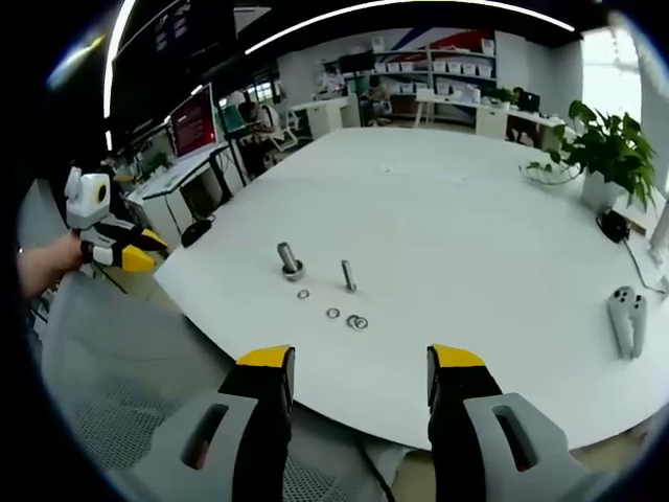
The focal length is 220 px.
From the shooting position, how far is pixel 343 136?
3.294ft

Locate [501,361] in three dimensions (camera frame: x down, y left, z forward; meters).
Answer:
(0.136, -0.184, 0.202)

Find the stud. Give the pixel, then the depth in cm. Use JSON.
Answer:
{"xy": [289, 260], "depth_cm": 33.3}

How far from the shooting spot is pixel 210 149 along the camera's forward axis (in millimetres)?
594

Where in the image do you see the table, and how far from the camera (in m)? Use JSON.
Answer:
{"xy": [272, 220], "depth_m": 0.506}

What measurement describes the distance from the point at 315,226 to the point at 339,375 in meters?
0.31

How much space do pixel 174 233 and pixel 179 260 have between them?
66.74 inches

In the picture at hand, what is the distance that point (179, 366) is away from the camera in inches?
9.78

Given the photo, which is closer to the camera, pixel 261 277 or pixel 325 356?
pixel 325 356

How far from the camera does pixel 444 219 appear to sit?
0.41m

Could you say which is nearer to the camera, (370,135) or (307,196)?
(307,196)

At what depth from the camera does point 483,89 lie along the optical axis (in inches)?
81.46

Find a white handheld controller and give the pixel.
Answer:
(625, 314)

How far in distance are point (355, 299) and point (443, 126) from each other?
4.75 meters

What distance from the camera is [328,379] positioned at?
230 mm

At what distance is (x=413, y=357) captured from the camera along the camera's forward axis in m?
0.24

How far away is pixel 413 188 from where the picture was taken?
51.5 centimetres

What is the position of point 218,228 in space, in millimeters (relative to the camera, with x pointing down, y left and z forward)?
(-63, 368, 532)

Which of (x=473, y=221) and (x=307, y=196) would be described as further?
(x=307, y=196)

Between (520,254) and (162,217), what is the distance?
2.39 metres

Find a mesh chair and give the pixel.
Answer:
[116,408]
